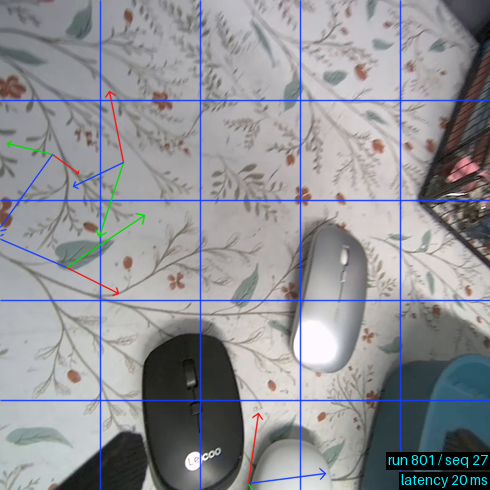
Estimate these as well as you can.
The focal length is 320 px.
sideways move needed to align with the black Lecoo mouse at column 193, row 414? Left: 57mm
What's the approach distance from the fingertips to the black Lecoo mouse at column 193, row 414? Approx. 70mm
